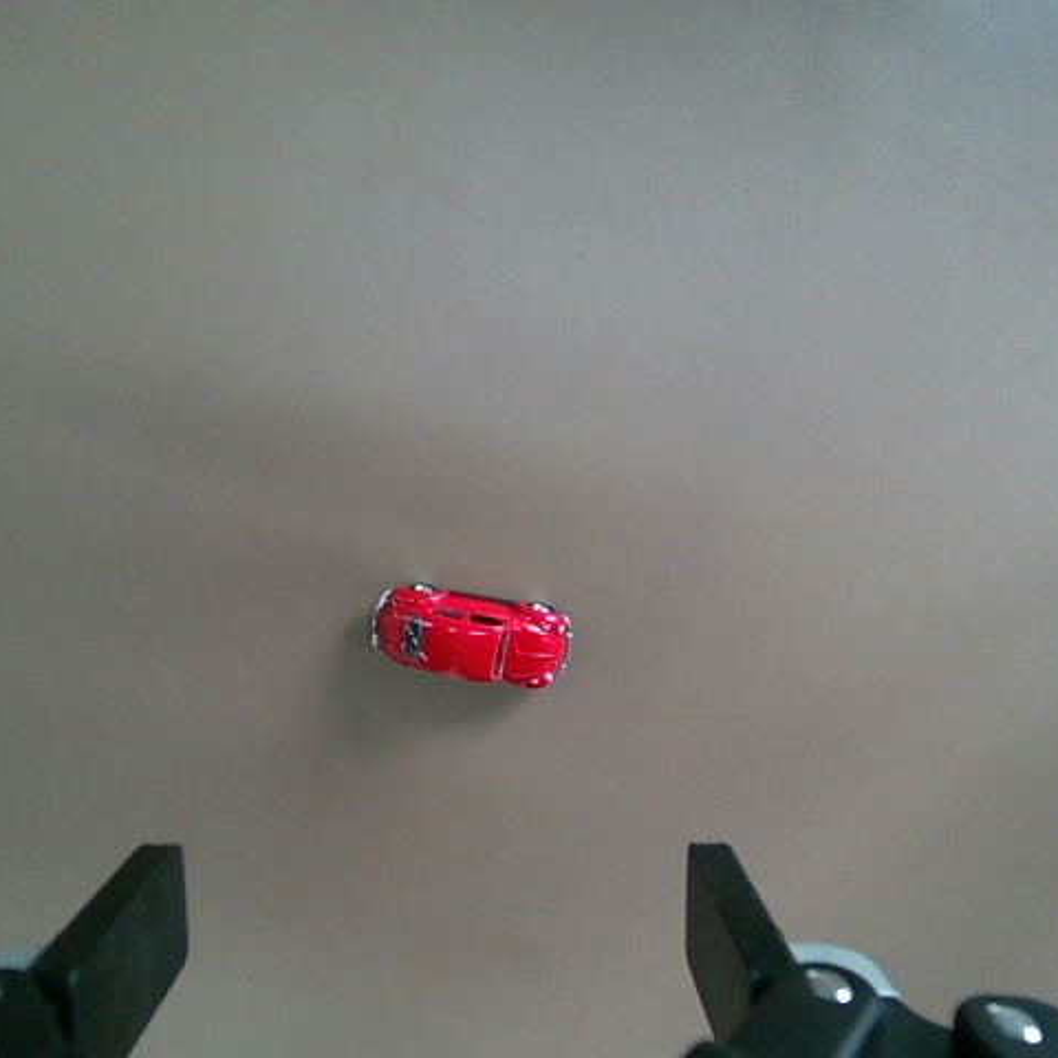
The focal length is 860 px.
(1) Could a parallel gripper set to 100 mm close around the red beetle toy at (448, 633)?
Solution: Yes.
(2) The length of the red beetle toy at (448, 633) is what?
Solution: Roughly 110 mm at its longest.
(3) What's the distance from my viewpoint to the red beetle toy at (448, 633)?
Solution: Maybe 460 mm.
